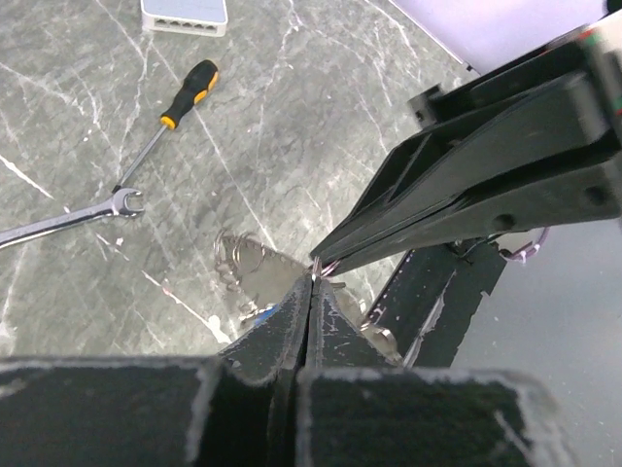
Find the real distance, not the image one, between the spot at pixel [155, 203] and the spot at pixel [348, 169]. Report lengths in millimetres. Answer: Around 241 mm, point to point.
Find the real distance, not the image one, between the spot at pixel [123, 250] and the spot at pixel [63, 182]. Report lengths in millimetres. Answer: Around 94 mm, point to point.
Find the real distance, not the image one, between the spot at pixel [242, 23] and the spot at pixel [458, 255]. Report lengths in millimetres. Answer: Around 435 mm, point to point.
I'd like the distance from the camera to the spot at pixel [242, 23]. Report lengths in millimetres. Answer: Approximately 587 mm.
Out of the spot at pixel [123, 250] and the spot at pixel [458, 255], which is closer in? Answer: That would be the spot at pixel [123, 250].
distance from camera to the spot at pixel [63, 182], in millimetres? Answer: About 437 mm.
